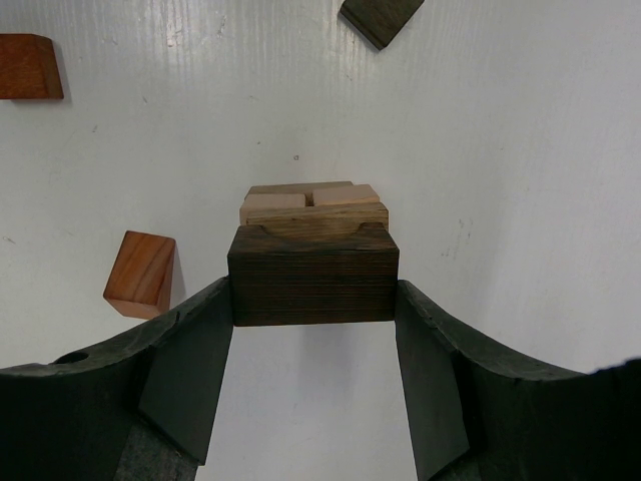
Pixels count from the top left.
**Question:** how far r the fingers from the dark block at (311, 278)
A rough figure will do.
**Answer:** About 1 centimetre

